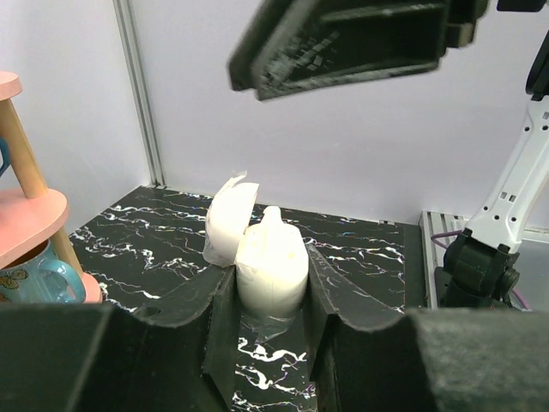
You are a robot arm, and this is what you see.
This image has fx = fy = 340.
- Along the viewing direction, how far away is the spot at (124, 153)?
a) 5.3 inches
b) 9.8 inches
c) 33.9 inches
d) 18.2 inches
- c
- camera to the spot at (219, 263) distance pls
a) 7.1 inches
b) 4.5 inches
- b
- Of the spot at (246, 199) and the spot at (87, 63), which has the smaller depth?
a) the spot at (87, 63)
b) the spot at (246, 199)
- b
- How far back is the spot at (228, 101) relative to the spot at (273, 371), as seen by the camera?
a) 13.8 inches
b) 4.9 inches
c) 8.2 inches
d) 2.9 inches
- a
